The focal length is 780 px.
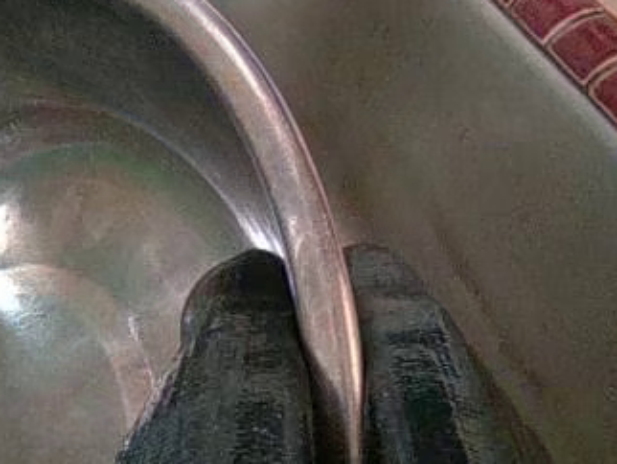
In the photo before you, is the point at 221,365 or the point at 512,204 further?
the point at 512,204

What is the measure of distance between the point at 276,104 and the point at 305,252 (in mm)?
18

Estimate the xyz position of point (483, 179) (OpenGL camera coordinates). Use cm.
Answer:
(4.9, 1.5, -22.0)

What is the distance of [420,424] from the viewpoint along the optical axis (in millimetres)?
62

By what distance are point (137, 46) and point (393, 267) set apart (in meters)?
0.055

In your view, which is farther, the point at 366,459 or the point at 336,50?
the point at 336,50

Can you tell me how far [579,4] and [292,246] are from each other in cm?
15.9

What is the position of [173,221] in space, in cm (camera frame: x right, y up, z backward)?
(-2.3, 0.2, -12.8)

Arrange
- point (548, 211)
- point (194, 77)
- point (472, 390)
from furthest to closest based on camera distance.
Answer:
point (548, 211)
point (194, 77)
point (472, 390)

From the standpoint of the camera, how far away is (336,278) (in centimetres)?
7.2

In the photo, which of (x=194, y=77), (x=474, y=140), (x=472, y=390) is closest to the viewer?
(x=472, y=390)

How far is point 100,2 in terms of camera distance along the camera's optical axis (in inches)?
4.19

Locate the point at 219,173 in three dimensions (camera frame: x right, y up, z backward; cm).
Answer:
(-1.4, 0.9, -11.7)

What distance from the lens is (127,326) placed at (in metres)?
0.131

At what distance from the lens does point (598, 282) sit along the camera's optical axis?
18.5 cm

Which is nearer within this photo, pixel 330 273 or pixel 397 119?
pixel 330 273

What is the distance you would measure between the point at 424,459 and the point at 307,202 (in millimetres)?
27

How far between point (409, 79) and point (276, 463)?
0.668ft

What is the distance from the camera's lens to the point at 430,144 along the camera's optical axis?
9.54 inches

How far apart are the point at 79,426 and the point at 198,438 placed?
7.7cm

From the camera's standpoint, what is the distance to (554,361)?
7.94 inches

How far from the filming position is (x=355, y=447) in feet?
0.220

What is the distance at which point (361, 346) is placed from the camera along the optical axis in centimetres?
7.1
